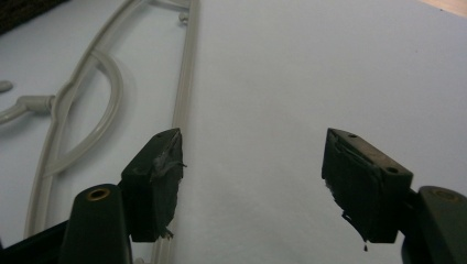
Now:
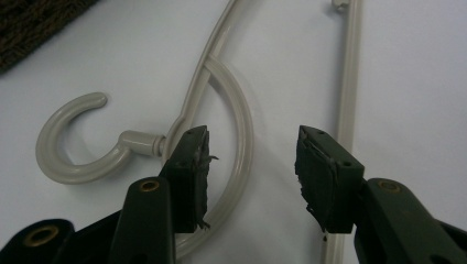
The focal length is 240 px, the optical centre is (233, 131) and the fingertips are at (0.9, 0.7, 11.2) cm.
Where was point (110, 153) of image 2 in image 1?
[8, 112]
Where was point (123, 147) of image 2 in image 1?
[21, 104]
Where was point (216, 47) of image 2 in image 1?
[102, 42]
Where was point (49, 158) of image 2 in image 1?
out of view
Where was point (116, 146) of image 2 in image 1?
[14, 105]
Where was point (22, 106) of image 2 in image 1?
out of view
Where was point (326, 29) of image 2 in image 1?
[178, 34]
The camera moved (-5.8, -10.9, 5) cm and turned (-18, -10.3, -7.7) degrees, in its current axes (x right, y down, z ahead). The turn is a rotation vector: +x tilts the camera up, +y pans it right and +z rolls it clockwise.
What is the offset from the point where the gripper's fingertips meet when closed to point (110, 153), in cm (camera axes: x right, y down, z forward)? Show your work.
In image 1: (8, 112)
Lens distortion: small
With the camera's turn undone = (8, 112) rotated by (18, 10.3, 7.7) degrees = (72, 13)
Disparity in y = 13 - 153 = -140 px
Pixels from centre = 13 - 131 = -118 px
Depth = (focal length * move down - pixels from centre * move ahead) / disparity = (240 * (-10.9) - (-118) * 5) / (-140) = (-2616 - (-590)) / (-140) = -2026 / (-140) = 14.5 cm
Right of the camera = (x - centre x) * depth / focal length = (110 - 233) * 14.5 / 240 = -7.4 cm
Down from the camera = (y - centre y) * depth / focal length = (153 - 131) * 14.5 / 240 = 1.3 cm
From the fingertips = (right, down, depth) - fingertips = (-7.4, 1.3, 14.5) - (0.9, 0.7, 11.2) = (-8.3, 0.6, 3.3) cm
Is that point where the fingertips would close? no
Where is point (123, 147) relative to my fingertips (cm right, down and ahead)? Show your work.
In image 1: (21, 104)
Lens distortion: small
With the camera's turn undone = (21, 104) rotated by (18, 10.3, 7.7) degrees = (82, 6)
Disparity in y = 6 - 147 = -141 px
Pixels from centre = 6 - 131 = -125 px
Depth = (focal length * move down - pixels from centre * move ahead) / disparity = (240 * (-10.9) - (-125) * 5) / (-141) = (-2616 - (-625)) / (-141) = -1991 / (-141) = 14.1 cm
Right of the camera = (x - centre x) * depth / focal length = (123 - 233) * 14.1 / 240 = -6.5 cm
Down from the camera = (y - centre y) * depth / focal length = (147 - 131) * 14.1 / 240 = 0.9 cm
From the fingertips = (right, down, depth) - fingertips = (-6.5, 0.9, 14.1) - (0.9, 0.7, 11.2) = (-7.4, 0.2, 2.9) cm
Is that point where the fingertips would close? no
